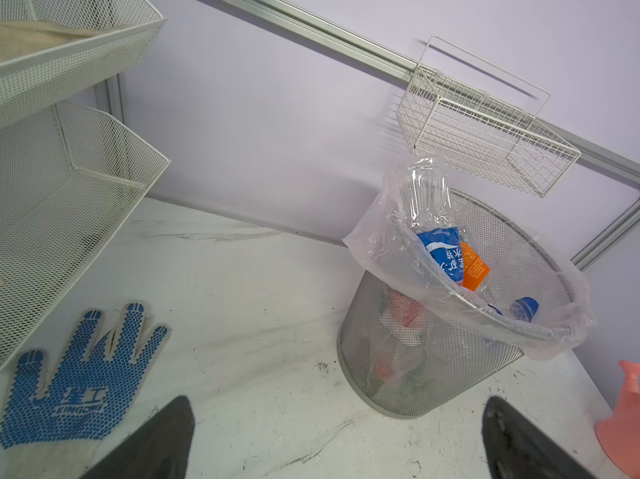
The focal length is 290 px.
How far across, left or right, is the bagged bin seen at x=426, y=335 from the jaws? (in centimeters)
10 cm to the right, roughly.
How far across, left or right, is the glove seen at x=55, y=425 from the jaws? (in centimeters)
32 cm to the left, roughly.
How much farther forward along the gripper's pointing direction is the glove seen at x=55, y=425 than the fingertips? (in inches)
Estimated 6 in.
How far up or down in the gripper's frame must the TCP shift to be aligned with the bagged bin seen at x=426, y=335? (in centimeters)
Shift 15 cm down.
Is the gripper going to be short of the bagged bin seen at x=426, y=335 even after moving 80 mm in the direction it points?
yes
